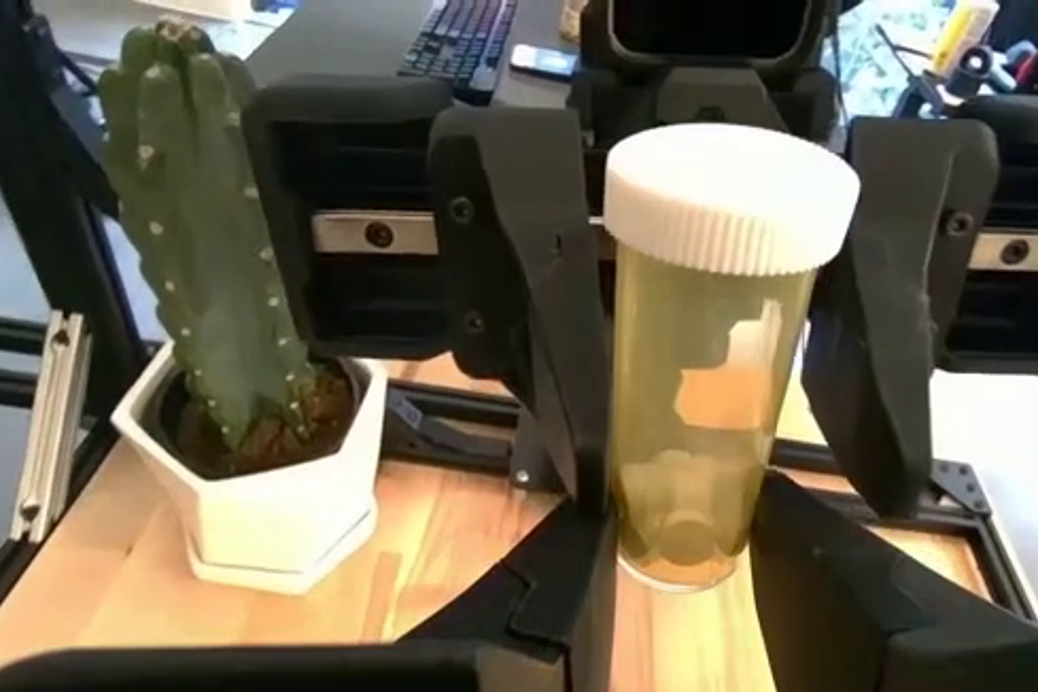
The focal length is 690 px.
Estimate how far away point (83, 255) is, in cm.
42.1
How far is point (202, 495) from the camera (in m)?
0.358
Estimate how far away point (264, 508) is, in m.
0.385
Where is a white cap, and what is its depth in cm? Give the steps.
Pixel: (731, 198)
Opposite edges: (605, 185), (851, 212)
Apparent size = √((851 - 605)² + (212 - 185)²) = 247 px
Real size ≈ 2.7 cm
Distance = focal length × real size / apparent size = 690 × 2.7 / 247 = 7.5 cm
